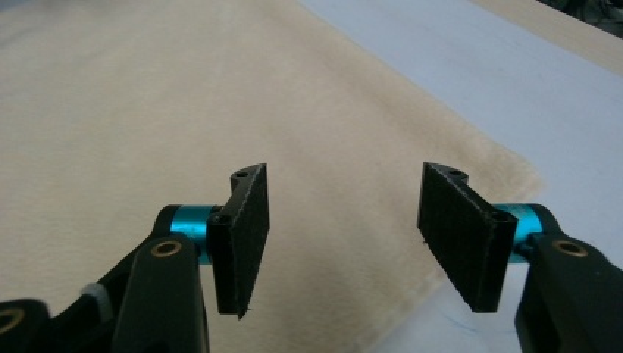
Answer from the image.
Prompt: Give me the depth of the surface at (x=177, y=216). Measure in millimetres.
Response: Around 77 mm.

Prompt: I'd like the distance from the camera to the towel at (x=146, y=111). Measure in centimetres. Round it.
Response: Its depth is about 20 cm.

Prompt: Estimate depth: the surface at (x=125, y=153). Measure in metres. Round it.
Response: Roughly 0.18 m from the viewpoint.

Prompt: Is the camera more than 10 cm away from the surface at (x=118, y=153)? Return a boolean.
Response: true

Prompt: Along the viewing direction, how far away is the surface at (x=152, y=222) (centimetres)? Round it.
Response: Its depth is about 16 cm.

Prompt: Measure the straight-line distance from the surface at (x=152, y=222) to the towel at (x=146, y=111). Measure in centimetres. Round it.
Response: My estimate is 8 cm.

